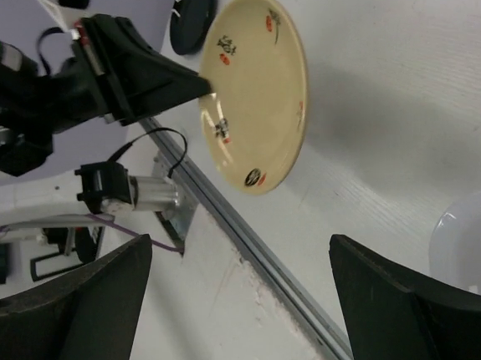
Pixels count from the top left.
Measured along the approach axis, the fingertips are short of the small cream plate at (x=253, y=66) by 17.2 centimetres.
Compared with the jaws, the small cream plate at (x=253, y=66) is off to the right.
